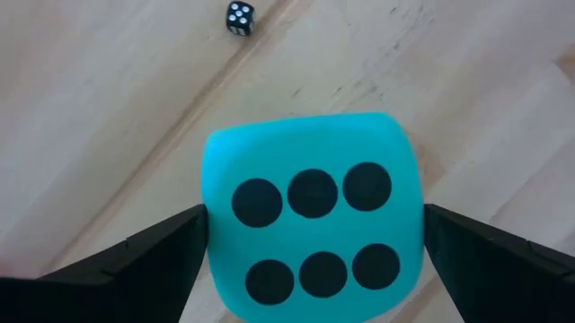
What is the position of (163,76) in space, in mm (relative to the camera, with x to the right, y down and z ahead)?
(-74, -51, 169)

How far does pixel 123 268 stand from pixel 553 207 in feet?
0.80

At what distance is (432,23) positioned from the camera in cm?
17.2

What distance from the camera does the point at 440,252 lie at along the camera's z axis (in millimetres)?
94

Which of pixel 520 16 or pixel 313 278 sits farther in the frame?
pixel 520 16

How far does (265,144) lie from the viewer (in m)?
0.10

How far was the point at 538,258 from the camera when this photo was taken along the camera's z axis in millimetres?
65

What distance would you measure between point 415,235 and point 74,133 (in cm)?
19.0

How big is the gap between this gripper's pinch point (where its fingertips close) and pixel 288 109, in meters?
0.08

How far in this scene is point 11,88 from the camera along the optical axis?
6.53 inches

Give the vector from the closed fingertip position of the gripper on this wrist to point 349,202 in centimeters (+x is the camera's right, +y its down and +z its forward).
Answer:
(1.0, -0.6, -1.1)

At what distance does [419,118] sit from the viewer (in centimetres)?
17.8

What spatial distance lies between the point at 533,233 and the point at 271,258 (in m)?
0.19

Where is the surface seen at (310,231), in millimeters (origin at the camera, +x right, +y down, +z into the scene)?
(7, 23, 99)

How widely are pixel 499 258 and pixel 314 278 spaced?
0.06m

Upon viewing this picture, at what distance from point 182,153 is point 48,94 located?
0.08 metres

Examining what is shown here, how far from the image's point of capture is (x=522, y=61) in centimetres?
17.6

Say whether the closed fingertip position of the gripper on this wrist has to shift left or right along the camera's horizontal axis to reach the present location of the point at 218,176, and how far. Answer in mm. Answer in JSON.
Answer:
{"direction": "left", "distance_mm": 34}

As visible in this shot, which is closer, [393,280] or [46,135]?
[393,280]

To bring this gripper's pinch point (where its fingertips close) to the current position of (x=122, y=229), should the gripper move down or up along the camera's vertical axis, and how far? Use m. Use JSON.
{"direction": "down", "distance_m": 0.021}

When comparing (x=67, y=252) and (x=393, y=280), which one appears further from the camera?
(x=67, y=252)

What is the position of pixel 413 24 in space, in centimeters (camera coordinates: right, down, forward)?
(7.3, -8.3, 17.1)

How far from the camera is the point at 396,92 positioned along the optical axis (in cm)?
17.6

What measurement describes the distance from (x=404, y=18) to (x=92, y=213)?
8.72 inches

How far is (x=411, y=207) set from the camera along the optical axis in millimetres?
100
